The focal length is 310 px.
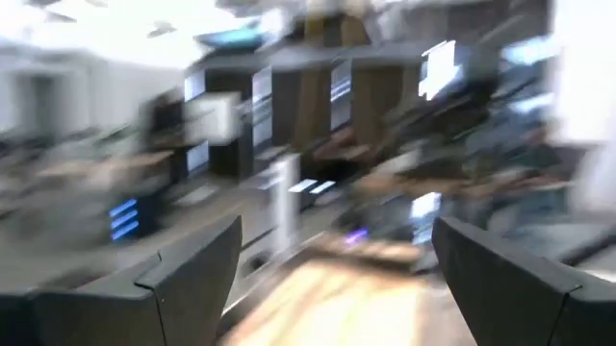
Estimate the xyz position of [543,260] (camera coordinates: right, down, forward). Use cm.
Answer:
(5.3, 2.0, 7.1)

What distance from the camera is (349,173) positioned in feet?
12.972

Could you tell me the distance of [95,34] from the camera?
3.321 m

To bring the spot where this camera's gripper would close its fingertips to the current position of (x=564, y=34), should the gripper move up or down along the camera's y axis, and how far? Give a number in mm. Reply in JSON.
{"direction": "up", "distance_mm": 1253}

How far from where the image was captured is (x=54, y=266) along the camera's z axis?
256.5 centimetres

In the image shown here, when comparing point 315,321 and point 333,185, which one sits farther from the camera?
point 333,185

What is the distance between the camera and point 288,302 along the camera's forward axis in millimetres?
600

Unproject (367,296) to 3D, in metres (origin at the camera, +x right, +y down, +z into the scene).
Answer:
(0.112, 0.241, 0.618)

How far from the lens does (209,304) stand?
0.081m

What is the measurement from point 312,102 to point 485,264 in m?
3.900

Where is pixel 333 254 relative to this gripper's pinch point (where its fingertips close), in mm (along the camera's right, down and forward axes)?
(47, 181, 685)

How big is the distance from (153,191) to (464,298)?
3.630m

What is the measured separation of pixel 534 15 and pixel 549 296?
3712 mm

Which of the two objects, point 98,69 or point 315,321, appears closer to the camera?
point 315,321

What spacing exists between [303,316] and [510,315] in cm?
53.4

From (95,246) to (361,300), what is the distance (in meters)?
3.241

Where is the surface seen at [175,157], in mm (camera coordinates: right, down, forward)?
(-1709, -234, 3926)

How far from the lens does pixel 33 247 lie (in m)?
2.933

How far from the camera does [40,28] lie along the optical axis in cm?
311.5

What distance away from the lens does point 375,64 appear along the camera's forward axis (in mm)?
3647

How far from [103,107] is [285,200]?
2419 millimetres

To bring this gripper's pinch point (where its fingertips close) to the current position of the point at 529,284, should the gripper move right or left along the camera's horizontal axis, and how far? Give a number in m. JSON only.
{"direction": "right", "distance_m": 0.036}

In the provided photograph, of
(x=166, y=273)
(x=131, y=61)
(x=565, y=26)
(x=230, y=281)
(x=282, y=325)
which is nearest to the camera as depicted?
(x=166, y=273)

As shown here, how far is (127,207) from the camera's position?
3161 mm

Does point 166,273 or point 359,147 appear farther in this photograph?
point 359,147

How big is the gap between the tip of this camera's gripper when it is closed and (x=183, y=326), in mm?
58

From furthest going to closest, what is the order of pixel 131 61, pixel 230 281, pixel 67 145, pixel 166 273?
1. pixel 131 61
2. pixel 67 145
3. pixel 230 281
4. pixel 166 273
